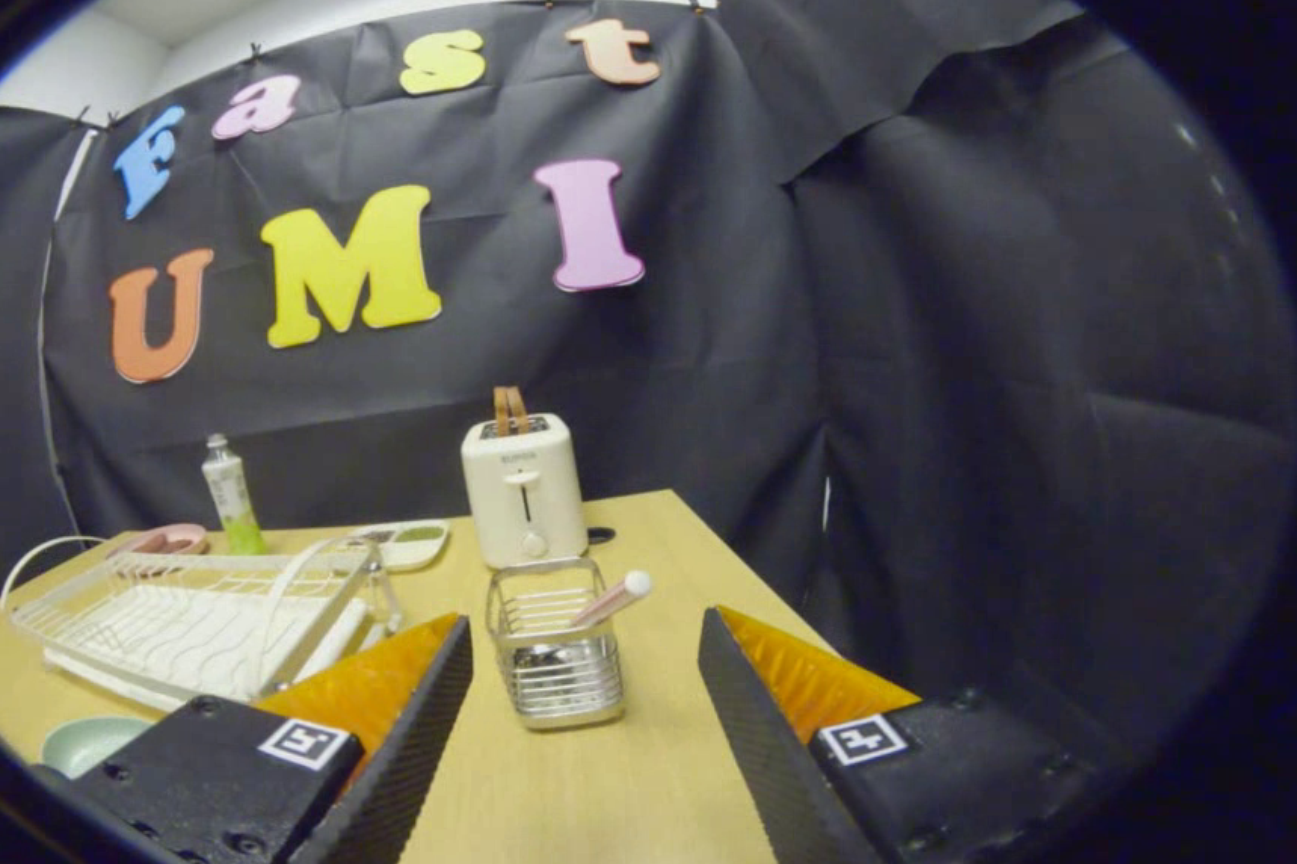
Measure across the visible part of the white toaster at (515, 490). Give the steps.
Real size ≈ 11.9 cm
Endpoints: (468, 499), (577, 480)
Apparent size = √((577 - 468)² + (499 - 480)²) = 111 px
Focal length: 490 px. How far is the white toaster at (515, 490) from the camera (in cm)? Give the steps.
Distance from the camera = focal length × real size / apparent size = 490 × 11.9 / 111 = 52.5 cm
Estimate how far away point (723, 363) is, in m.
0.897
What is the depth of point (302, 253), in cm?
75.0
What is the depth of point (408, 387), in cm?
80.8
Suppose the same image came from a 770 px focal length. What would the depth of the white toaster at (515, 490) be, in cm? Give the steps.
Distance from the camera = focal length × real size / apparent size = 770 × 11.9 / 111 = 82.5 cm
